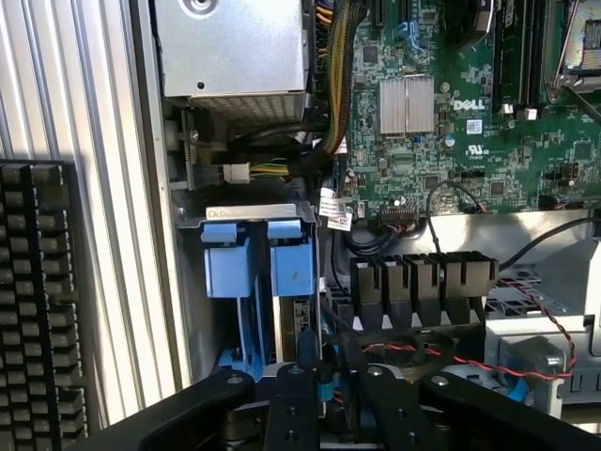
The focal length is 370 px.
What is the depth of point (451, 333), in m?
0.26
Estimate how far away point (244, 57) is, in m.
0.16
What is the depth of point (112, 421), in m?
0.39
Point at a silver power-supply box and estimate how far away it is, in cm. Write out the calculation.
Pixel: (235, 55)
Edges: (161, 62), (308, 62)
Span in the image = 308 - 161 = 147 px
Physical span ≈ 6.4 cm
Depth = focal length · physical span / span in the image = 370 · 6.4 / 147 = 16.1 cm
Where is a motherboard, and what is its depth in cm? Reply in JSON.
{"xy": [437, 117], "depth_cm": 31.1}
